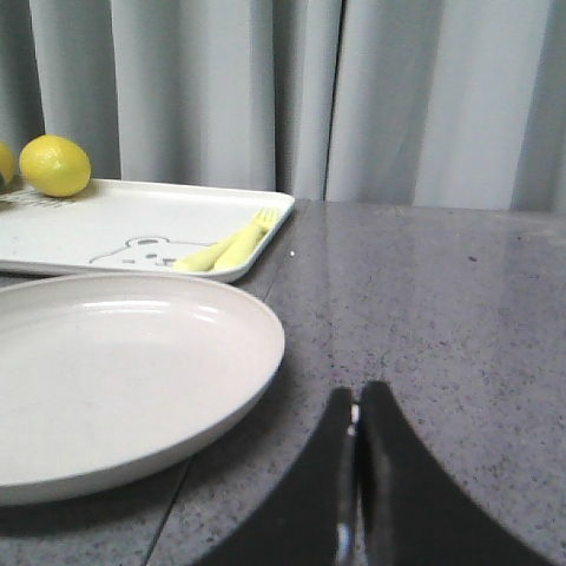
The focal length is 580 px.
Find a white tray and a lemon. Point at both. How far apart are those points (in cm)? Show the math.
White tray: pixel (120, 224), depth ≈ 55.6 cm
Lemon: pixel (56, 165), depth ≈ 60.1 cm
Gap in the image plane ≈ 10.5 cm
Depth gap = 60.1 - 55.6 = 4.5 cm
Distance = √(gap in the image plane² + depth gap²) = √(10.5² + 4.5²) = 11.4 cm
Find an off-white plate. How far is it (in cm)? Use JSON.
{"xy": [116, 374], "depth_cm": 30.8}
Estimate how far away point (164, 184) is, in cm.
66.8
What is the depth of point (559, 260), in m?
0.529
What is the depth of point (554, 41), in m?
0.644
